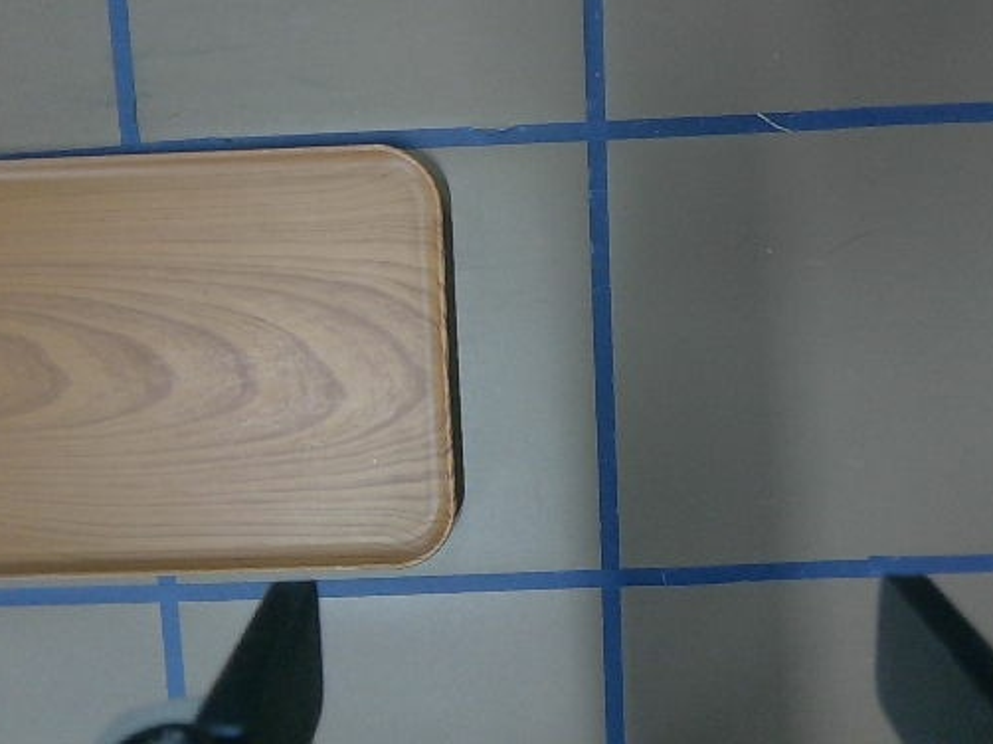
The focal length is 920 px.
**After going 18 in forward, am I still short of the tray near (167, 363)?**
no

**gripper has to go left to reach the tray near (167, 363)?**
yes

